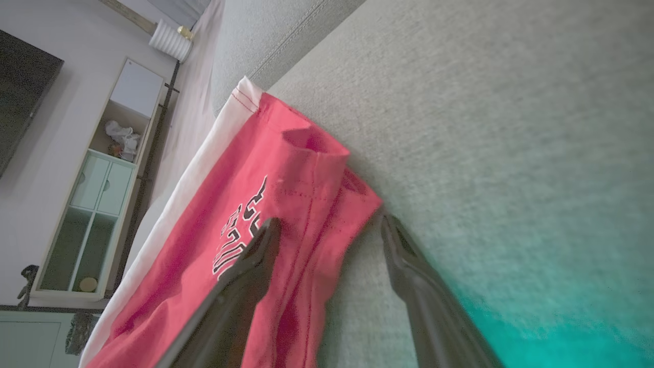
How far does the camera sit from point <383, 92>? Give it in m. 0.125 m.
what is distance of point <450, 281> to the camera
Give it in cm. 8.0 cm.
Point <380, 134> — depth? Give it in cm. 11.7 cm.
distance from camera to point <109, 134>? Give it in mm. 2065 mm.
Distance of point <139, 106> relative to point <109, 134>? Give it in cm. 34.2 cm.
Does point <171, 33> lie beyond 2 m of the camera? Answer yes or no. Yes.
